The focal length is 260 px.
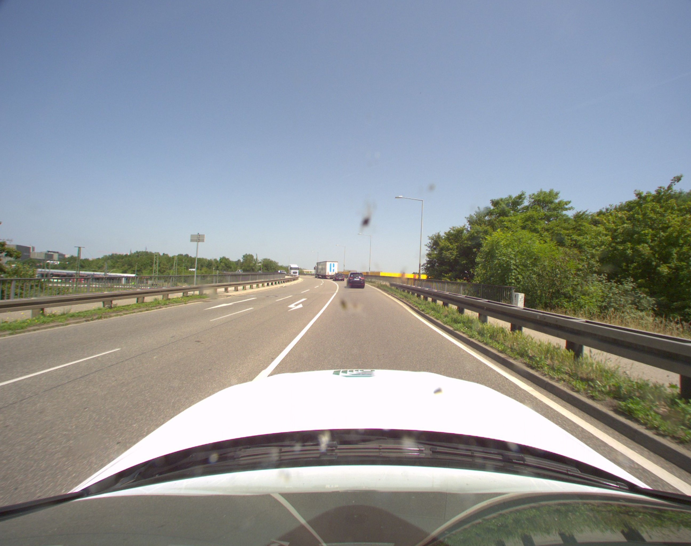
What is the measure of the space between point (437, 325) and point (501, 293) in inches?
201

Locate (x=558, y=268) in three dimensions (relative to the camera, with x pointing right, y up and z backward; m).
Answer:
(7.27, 0.12, -9.05)

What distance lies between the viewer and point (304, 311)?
1039 centimetres

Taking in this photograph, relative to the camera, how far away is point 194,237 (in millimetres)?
14268

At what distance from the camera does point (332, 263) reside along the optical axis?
5631 cm

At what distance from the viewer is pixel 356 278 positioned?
24230 millimetres

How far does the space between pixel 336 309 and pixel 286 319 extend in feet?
9.19

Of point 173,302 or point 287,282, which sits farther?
point 287,282

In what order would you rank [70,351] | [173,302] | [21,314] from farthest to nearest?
1. [173,302]
2. [21,314]
3. [70,351]

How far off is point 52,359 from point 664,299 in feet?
54.1

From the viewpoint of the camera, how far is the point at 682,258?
8.77m

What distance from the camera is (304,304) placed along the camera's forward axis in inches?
501

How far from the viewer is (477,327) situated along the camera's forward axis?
20.1ft

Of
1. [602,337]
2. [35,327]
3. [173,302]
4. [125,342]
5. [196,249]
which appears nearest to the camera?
[602,337]

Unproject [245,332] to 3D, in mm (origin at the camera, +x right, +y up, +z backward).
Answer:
(-2713, -1557, -6661)

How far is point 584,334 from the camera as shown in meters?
3.44

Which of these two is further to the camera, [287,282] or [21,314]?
[287,282]

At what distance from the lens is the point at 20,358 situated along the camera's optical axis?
465cm

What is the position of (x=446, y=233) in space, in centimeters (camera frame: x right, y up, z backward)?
(817, 313, -2189)

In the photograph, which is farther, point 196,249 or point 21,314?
point 196,249

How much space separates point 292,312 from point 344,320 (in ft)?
9.27

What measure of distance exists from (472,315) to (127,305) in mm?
12781

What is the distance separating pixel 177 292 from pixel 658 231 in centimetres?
2034
